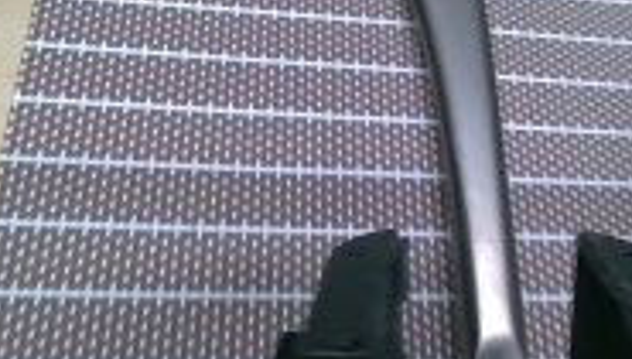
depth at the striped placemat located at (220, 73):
0.153m
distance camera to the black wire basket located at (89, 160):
can't see any black wire basket
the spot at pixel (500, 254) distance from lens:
0.130m
